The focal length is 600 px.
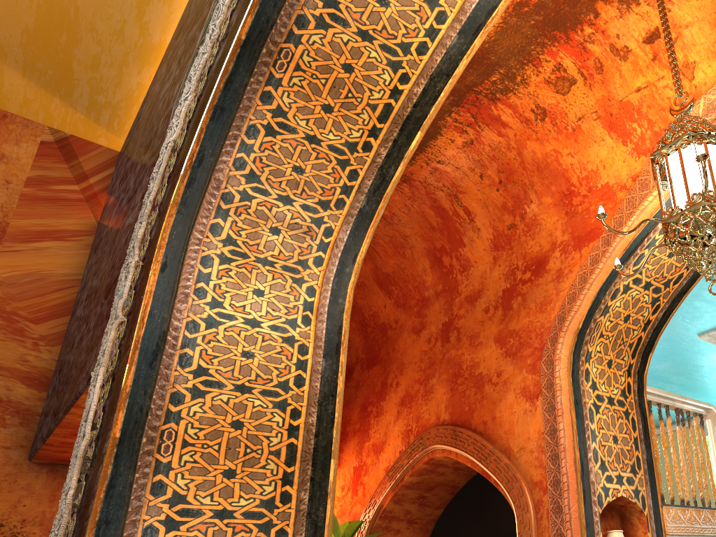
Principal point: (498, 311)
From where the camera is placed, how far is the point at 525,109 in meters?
5.27

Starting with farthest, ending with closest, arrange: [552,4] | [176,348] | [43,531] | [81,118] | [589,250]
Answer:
[81,118] > [43,531] > [589,250] > [552,4] > [176,348]

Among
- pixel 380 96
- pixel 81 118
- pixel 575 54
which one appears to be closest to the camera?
pixel 380 96

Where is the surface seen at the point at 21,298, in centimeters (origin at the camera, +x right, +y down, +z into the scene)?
(-514, -13, 637)

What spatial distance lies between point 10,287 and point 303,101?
17.0 ft

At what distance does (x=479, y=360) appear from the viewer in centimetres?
605

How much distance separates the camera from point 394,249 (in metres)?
7.05

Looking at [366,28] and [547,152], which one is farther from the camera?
[547,152]

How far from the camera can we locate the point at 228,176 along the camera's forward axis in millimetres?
3316

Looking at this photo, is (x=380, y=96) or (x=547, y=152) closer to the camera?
(x=380, y=96)

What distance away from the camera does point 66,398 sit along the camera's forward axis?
15.2 ft

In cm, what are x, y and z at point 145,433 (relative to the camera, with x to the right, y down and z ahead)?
(-169, 58, 284)

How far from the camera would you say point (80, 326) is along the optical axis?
5334 millimetres

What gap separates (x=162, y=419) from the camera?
9.55ft

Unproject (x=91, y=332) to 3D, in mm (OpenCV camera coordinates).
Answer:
(-3101, 161, 4512)

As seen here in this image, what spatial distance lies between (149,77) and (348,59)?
191 inches

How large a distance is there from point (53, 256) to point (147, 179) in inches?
134

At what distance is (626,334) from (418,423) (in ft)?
8.30

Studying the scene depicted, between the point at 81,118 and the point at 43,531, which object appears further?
the point at 81,118

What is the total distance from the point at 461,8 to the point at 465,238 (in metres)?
3.25

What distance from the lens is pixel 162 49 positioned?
21.0ft

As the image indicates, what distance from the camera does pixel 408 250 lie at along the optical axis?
694 centimetres

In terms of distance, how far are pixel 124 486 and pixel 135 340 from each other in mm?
699
